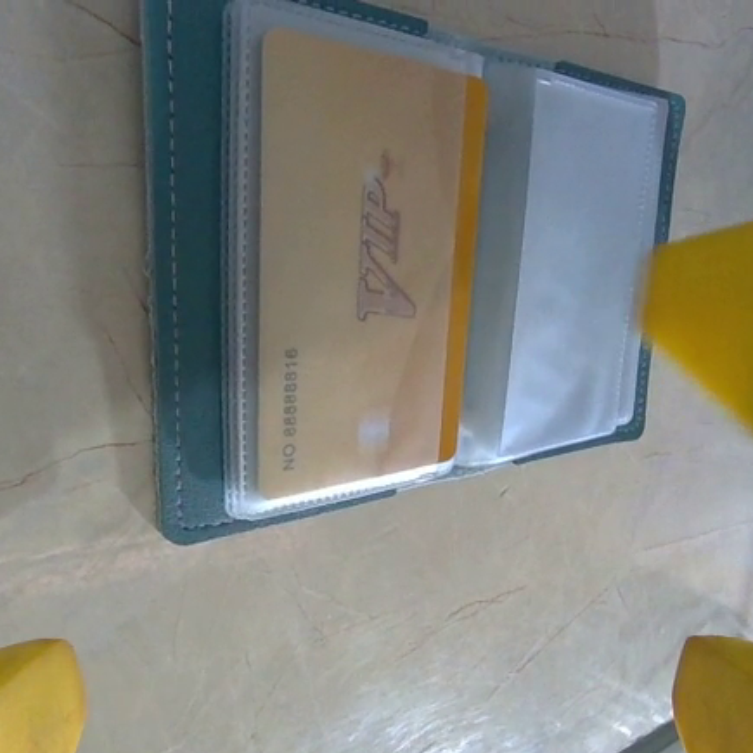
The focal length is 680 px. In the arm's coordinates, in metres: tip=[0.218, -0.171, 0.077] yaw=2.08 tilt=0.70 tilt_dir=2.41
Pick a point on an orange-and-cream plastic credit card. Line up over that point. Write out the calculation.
Orange-and-cream plastic credit card: at (347, 260)
Spot straight below the gripper: (195, 539)
Error right in the picture ≈ 0.030 m
Error up in the picture ≈ 0.054 m
Picture right, in the arm's axes = (cos(yaw), sin(yaw)) = (cos(2.08), sin(2.08)) = (-0.487, 0.873)
Picture up, in the arm's axes = (-sin(yaw), cos(yaw)) = (-0.873, -0.487)
Move = error right · picture right + error up · picture up = 0.030 · (-0.487, 0.873) + 0.054 · (-0.873, -0.487) = (-0.062, 0.000) m
New position = tip + move = (0.218, -0.171) + (-0.062, 0.000) = (0.156, -0.171) m
Distance to move = √((-0.062)² + 0.000²) = 0.062 m
Lined up to begin with (within 0.02 m)? 0.062 ≥ 0.02, so no
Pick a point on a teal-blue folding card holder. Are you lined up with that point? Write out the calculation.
Teal-blue folding card holder: at (182, 347)
Spot straight below the gripper: (195, 539)
Error right in the picture ≈ -0.001 m
Error up in the picture ≈ 0.039 m
Picture right, in the arm's axes = (cos(yaw), sin(yaw)) = (cos(2.08), sin(2.08)) = (-0.487, 0.873)
Picture up, in the arm's axes = (-sin(yaw), cos(yaw)) = (-0.873, -0.487)
Move = error right · picture right + error up · picture up = -0.001 · (-0.487, 0.873) + 0.039 · (-0.873, -0.487) = (-0.034, -0.020) m
New position = tip + move = (0.218, -0.171) + (-0.034, -0.020) = (0.184, -0.191) m
Distance to move = √((-0.034)² + (-0.020)²) = 0.039 m
Lined up (within 0.02 m)? 0.039 ≥ 0.02, so no
